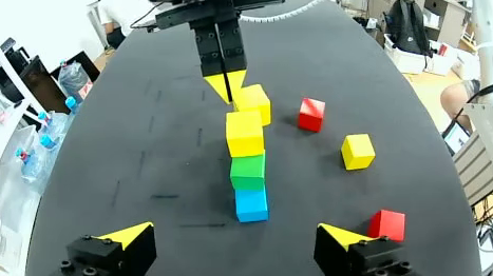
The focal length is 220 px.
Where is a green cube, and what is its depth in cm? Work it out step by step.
Pixel: (248, 170)
Edges: (230, 171), (264, 171)
Span in the image = 264 − 230 = 34 px
True span ≈ 3.0 cm
Distance from the camera = focal length × true span / span in the image = 220 × 3.0 / 34 = 19.4 cm
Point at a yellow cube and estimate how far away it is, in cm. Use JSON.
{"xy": [358, 154], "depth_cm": 21.8}
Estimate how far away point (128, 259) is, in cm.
7.5
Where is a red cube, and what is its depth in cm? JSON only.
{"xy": [311, 112], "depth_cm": 26.2}
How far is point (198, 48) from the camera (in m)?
0.200
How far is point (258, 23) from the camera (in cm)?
49.6
